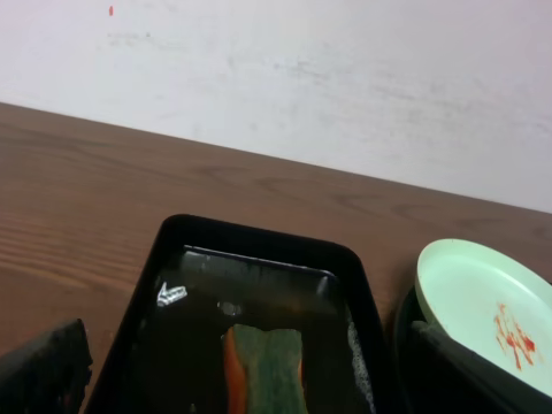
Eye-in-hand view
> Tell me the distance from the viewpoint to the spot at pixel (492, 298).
395 mm
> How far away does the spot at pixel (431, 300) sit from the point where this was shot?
362 mm
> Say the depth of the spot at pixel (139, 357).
254 mm
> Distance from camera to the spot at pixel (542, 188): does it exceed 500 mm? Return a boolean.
true
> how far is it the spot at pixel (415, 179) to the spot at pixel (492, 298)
289 mm
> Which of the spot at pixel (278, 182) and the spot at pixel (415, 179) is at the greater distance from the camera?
the spot at pixel (415, 179)
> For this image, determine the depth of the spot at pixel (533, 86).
581 mm
